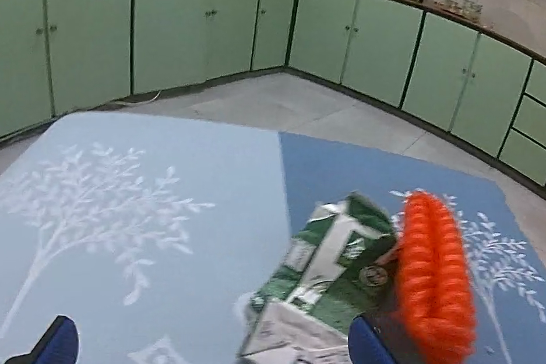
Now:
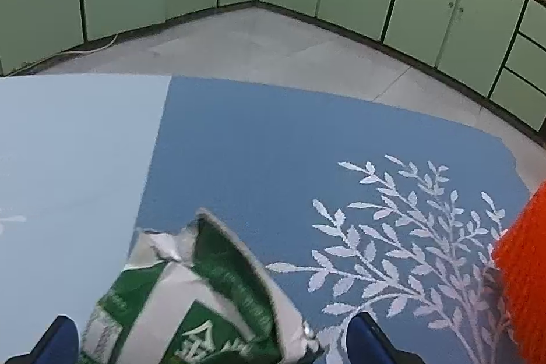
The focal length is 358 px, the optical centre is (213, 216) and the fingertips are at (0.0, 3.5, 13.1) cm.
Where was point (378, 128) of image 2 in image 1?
[414, 173]
